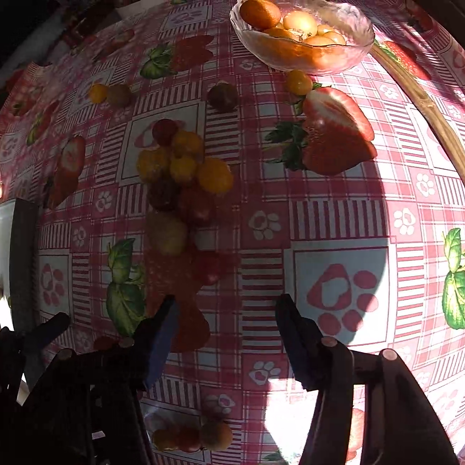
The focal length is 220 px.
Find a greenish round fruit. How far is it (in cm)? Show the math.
Pixel: (167, 233)
Edges: (167, 211), (167, 255)
Size in the image = 255 - 211 = 44 px
Physical size: about 2.5 cm
Depth = focal length * physical size / size in the image = 220 * 2.5 / 44 = 12.5 cm
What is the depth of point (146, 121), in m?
0.159
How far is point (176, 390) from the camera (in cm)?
12.9
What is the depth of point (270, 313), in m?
0.123
